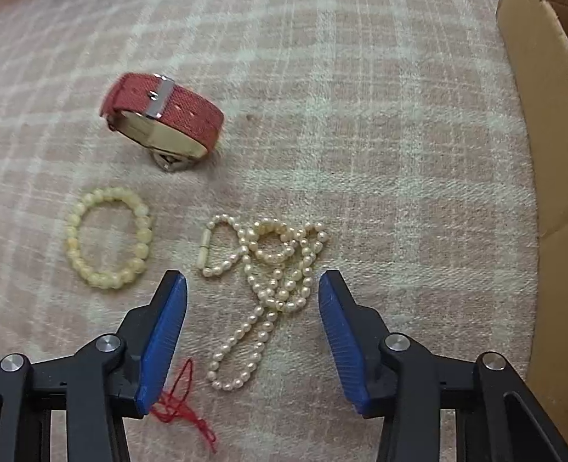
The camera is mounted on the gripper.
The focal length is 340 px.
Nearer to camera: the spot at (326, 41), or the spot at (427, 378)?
Between the spot at (427, 378) and the spot at (326, 41), the nearer to the camera turns out to be the spot at (427, 378).

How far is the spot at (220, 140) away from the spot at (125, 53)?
In the real scene, the spot at (220, 140) and the spot at (125, 53) are separated by 11.7 cm, point to point.

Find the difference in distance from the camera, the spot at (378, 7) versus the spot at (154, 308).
The depth of the spot at (378, 7) minus the depth of the spot at (154, 308) comes out to 7.8 cm.

